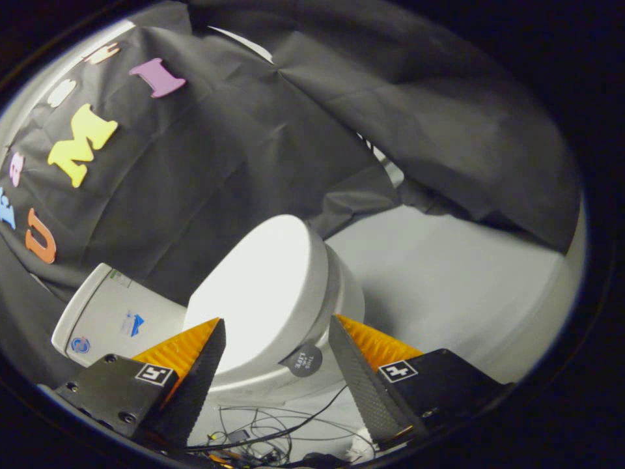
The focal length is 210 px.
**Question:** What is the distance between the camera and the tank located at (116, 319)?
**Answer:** It's about 0.292 metres away.

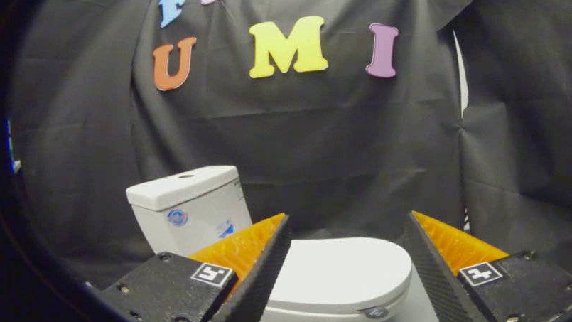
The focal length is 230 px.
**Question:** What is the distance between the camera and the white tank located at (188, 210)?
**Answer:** It's about 0.503 metres away.

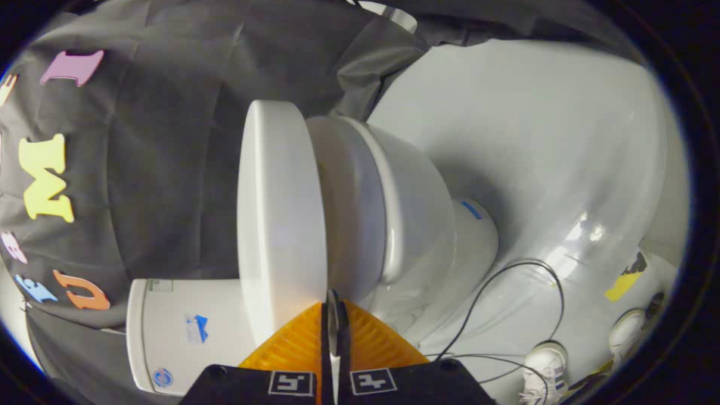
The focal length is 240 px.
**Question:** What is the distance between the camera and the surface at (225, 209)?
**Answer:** It's about 0.948 metres away.

